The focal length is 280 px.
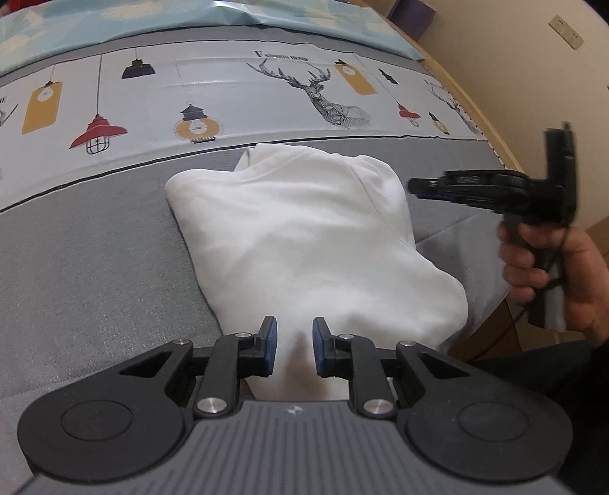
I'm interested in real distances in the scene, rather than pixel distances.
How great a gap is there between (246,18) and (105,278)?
0.656 metres

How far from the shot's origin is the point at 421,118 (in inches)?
23.89

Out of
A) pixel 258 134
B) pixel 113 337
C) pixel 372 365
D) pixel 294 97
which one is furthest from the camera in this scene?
pixel 294 97

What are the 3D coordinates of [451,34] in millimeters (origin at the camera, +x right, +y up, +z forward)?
(809, 1151, 976)

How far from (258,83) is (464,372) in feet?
1.645

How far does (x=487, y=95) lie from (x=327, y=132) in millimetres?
1199

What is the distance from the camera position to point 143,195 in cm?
27.0

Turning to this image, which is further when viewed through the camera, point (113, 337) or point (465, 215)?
point (465, 215)

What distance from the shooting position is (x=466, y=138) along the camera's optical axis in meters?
0.690

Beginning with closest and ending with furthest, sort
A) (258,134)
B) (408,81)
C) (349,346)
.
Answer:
(349,346), (258,134), (408,81)

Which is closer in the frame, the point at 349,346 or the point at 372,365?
the point at 372,365

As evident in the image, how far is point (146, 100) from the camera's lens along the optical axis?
0.327 meters

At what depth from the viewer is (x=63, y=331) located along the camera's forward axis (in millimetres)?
186

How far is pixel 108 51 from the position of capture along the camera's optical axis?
13.39 inches

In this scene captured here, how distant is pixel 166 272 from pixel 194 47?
46.3 cm

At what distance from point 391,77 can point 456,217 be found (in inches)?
18.85

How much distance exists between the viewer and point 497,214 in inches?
22.09

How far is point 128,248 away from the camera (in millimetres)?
243

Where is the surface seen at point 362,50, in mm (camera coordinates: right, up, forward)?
(201, 620, 685)

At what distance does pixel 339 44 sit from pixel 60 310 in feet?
2.843

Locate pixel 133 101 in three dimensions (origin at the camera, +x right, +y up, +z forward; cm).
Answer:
(-23.8, 22.1, 31.7)

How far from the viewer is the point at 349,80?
549mm

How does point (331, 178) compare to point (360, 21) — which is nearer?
point (331, 178)
